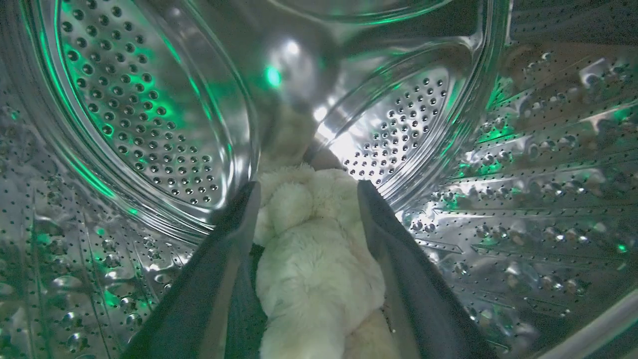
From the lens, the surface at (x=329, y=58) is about two hundred seventy-one millimetres away.
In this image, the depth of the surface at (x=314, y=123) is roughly three hundred four millimetres.
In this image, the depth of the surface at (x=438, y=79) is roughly three hundred twelve millimetres.
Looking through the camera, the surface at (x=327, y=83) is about two hundred eighty-five millimetres away.
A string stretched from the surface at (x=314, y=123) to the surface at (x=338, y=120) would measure thirty-three millimetres.
